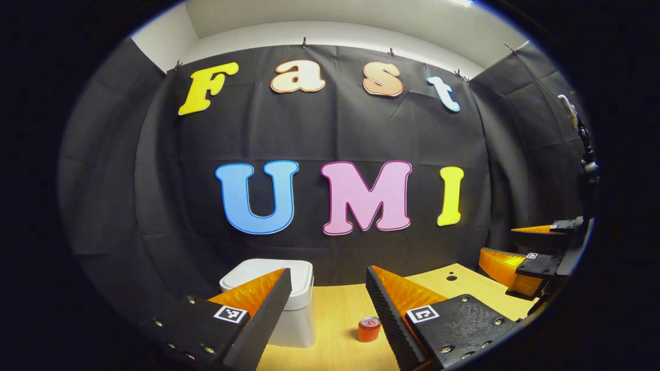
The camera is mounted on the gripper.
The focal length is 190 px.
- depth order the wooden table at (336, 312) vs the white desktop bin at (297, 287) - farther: The wooden table
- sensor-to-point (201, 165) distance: 64.0 centimeters
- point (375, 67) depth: 70.5 centimeters
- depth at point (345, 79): 69.2 centimeters
